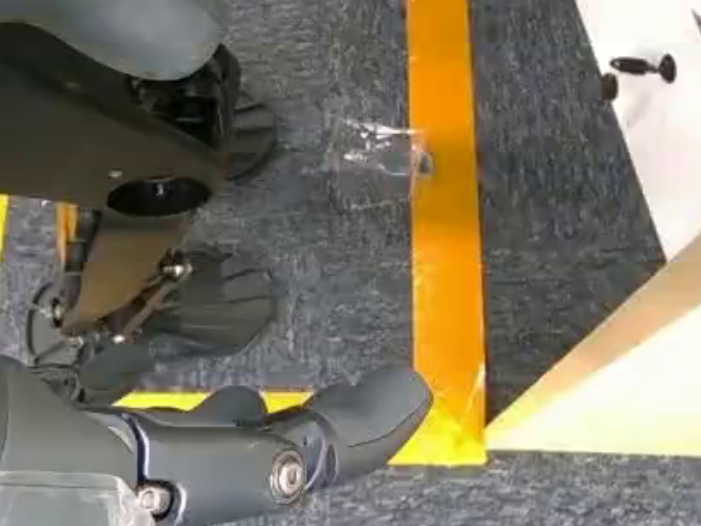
[INFO] farther item, the open drawer at (688, 35) vs the point at (410, 62): point at (410, 62)
[INFO] the point at (458, 497) distance from viewpoint (m): 0.66
[INFO] the point at (350, 71) minus the point at (50, 113) depth (m): 0.54
[INFO] depth to the point at (436, 206) (m): 0.74
[INFO] the point at (552, 64) distance from lens (m): 0.77
